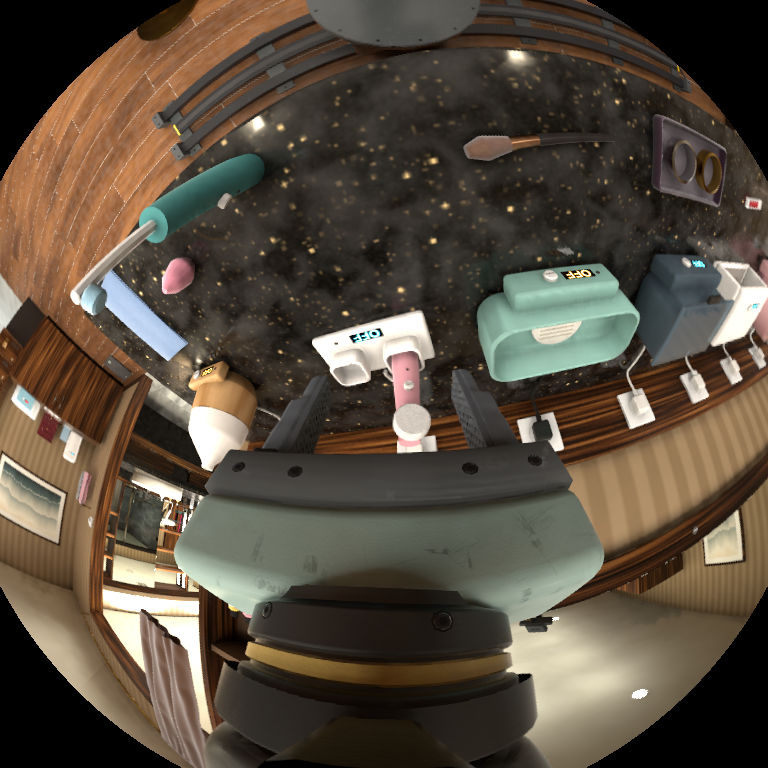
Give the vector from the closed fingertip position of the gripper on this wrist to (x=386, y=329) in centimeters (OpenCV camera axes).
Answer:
(-0.1, -7.2, 17.1)

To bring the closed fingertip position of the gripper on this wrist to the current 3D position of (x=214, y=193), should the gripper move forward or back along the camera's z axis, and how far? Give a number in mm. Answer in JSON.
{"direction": "back", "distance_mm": 46}

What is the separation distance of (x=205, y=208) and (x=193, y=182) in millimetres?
22

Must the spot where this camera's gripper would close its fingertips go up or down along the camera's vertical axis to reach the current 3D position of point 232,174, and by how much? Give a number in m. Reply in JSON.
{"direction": "up", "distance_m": 0.159}

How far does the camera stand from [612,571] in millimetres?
249

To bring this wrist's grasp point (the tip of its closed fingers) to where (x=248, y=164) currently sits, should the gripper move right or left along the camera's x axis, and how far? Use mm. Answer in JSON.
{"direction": "left", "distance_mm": 118}

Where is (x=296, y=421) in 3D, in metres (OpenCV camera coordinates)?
(-0.041, 0.018, 0.117)

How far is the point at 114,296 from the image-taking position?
0.245 meters

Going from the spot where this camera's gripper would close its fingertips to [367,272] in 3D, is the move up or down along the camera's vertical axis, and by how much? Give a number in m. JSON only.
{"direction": "up", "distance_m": 0.127}

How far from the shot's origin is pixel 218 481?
66 millimetres

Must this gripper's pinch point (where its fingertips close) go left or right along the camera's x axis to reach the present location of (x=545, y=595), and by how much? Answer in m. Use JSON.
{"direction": "right", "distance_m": 0.031}

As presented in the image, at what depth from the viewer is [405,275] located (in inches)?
11.03

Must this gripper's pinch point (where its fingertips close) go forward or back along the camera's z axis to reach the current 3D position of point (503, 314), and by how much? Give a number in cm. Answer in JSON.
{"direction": "forward", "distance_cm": 10.1}

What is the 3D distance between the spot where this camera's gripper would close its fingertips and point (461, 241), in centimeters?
18.8

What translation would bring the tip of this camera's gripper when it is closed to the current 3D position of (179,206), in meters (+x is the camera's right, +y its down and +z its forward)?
(-0.121, -0.103, -0.072)

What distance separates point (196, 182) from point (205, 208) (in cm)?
2.1

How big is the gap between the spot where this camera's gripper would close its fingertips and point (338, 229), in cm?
18.0

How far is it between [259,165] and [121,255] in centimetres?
16.3

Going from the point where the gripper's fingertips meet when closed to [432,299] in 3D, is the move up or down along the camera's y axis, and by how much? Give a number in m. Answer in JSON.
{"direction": "up", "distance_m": 0.106}

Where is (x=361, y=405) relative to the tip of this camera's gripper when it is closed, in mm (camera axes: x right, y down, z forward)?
(-49, 41, 353)
